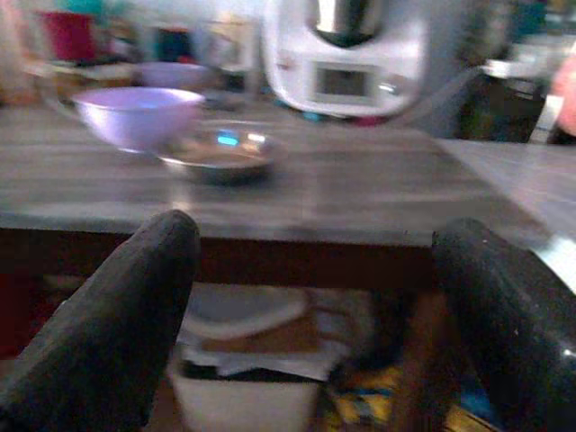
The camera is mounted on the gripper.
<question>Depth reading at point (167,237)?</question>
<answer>8.4 cm</answer>
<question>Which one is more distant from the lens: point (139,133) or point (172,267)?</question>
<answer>Point (139,133)</answer>
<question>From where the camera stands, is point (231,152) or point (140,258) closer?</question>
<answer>Point (140,258)</answer>
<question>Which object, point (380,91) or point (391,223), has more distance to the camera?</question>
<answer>Point (380,91)</answer>
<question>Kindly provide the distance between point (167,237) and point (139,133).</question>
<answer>35.3 cm</answer>
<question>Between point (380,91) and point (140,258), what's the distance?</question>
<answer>65.0 cm</answer>
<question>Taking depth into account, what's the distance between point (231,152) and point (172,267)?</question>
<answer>35.8 cm</answer>
